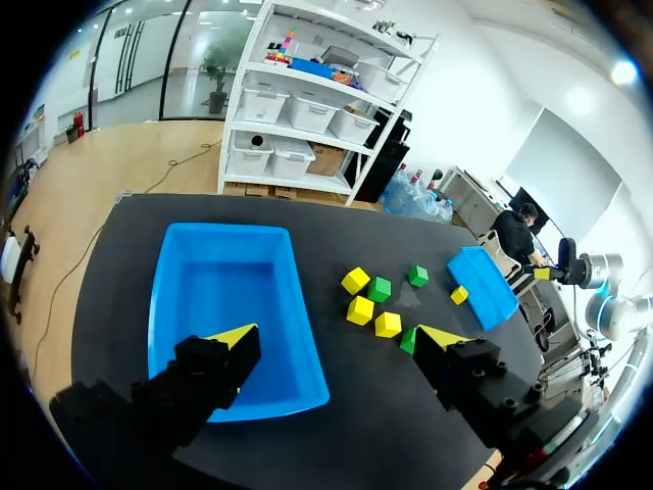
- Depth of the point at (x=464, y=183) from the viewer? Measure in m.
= 2.536
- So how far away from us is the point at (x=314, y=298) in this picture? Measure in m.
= 0.320
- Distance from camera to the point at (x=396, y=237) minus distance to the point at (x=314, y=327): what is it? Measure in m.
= 0.236
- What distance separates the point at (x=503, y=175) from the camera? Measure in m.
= 2.597
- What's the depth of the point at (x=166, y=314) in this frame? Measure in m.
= 0.180
